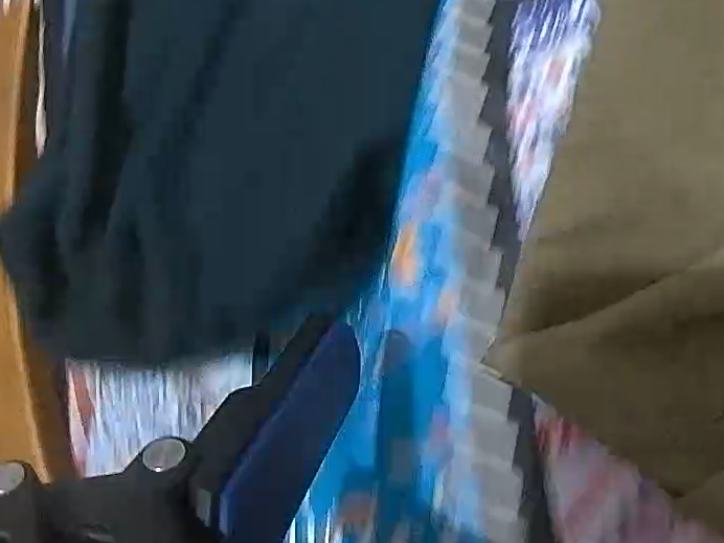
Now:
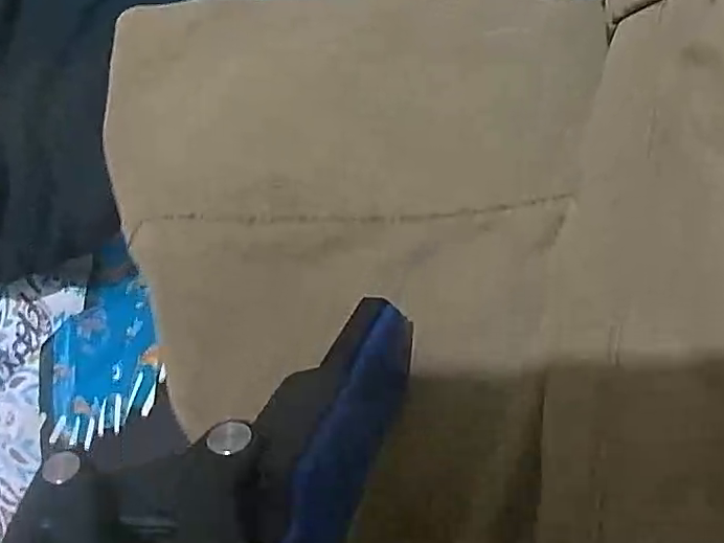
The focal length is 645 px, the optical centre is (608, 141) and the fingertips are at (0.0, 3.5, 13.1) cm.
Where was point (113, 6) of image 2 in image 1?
[237, 51]
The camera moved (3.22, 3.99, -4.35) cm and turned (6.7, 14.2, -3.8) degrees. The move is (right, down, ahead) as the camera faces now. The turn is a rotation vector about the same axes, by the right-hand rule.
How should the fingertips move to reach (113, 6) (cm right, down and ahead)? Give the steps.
In image 1: (237, 51)
Lens distortion: too large to triangulate
Depth ≈ 22.5 cm
Right of the camera ≈ -22.6 cm
Down from the camera ≈ -6.1 cm
From the fingertips = (right, down, depth) - fingertips = (-22.6, -6.1, 22.5) - (0.0, 3.5, 13.1) = (-22.6, -9.6, 9.4) cm
Between the fingers? no
